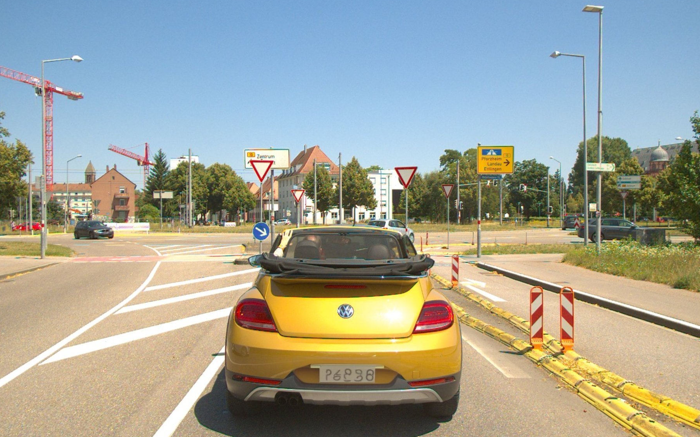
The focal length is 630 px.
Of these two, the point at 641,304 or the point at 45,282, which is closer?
the point at 641,304

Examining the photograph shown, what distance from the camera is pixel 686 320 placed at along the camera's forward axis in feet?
30.5

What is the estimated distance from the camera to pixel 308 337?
4.29 metres

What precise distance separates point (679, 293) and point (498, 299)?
346 cm

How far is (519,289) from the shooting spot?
14411 mm

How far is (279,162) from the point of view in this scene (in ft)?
83.6

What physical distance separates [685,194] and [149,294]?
20.3 m

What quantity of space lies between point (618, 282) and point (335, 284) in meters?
11.5

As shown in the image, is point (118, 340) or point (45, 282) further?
point (45, 282)

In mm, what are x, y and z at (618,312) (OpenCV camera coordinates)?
(4596, 1539, 10780)

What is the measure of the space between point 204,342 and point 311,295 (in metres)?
3.82

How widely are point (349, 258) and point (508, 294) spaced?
857cm

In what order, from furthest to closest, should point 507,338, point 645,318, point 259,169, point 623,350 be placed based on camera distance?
point 259,169 > point 645,318 > point 507,338 > point 623,350

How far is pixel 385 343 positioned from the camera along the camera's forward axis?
14.0 feet

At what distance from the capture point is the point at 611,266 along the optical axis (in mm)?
16748

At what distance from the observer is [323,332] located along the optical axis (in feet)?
14.1

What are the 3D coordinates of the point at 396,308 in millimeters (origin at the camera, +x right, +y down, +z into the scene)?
(332, 606, 4433)

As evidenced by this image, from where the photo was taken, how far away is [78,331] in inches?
349

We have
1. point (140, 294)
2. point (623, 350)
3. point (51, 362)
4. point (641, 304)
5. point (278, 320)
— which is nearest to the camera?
point (278, 320)

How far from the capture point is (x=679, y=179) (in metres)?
24.0

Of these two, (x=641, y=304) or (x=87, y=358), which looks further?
(x=641, y=304)

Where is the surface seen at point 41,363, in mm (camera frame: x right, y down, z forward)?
(-3400, 1523, 6921)

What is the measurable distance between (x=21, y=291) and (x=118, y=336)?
8110 millimetres
